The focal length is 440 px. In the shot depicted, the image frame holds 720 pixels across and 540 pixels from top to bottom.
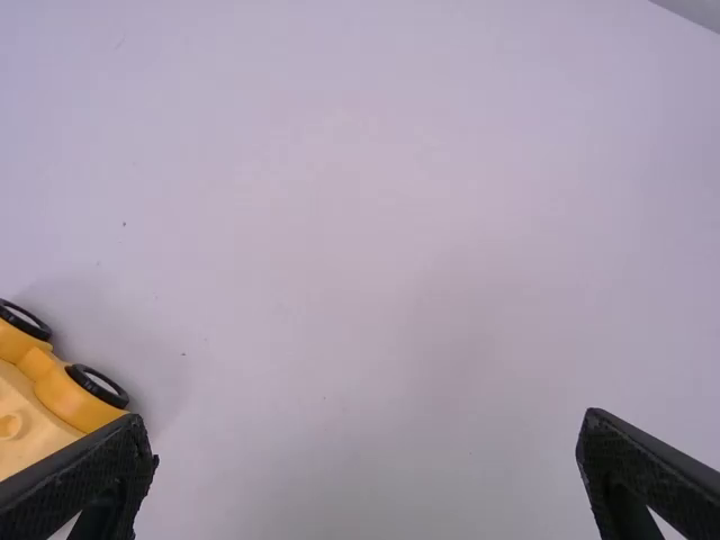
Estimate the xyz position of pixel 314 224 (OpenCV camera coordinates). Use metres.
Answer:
(-0.023, -0.025, 0.221)

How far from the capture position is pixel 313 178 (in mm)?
231

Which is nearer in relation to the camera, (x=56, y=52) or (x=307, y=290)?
(x=307, y=290)

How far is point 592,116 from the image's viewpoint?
0.251m

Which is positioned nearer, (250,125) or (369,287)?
(369,287)

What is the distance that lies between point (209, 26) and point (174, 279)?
0.546 feet

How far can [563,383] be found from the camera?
0.642ft

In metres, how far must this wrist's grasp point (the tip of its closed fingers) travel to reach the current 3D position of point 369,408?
0.097

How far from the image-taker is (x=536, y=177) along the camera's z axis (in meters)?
0.235

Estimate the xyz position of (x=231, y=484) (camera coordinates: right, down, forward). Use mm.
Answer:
(-53, 85, 177)

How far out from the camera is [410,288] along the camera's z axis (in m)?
0.210

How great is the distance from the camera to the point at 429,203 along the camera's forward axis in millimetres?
227

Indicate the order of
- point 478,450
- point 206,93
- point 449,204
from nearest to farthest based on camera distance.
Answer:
point 478,450
point 449,204
point 206,93

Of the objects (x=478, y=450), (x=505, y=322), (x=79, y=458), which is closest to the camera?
(x=79, y=458)

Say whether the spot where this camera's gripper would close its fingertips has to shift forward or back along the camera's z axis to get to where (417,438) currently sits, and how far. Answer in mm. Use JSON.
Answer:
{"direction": "forward", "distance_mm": 91}

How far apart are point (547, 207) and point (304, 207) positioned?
4.94 inches

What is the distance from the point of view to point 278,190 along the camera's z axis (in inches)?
8.94

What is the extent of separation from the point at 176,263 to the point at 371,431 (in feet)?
0.394

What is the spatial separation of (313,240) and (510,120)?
13.2 centimetres

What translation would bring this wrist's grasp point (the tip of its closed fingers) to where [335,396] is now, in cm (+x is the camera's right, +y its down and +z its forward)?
(-1.2, 1.8, 9.6)

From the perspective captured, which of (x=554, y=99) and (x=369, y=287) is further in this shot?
(x=554, y=99)

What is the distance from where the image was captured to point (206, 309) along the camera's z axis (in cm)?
20.3

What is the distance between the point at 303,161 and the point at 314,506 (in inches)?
6.47

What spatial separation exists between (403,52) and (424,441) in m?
0.220

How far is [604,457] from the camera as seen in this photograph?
8.4 cm

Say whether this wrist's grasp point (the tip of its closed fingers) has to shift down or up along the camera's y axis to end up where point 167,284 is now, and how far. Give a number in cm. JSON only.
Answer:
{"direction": "up", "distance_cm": 3.1}

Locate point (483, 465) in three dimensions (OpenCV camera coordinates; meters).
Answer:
(0.051, 0.079, 0.183)
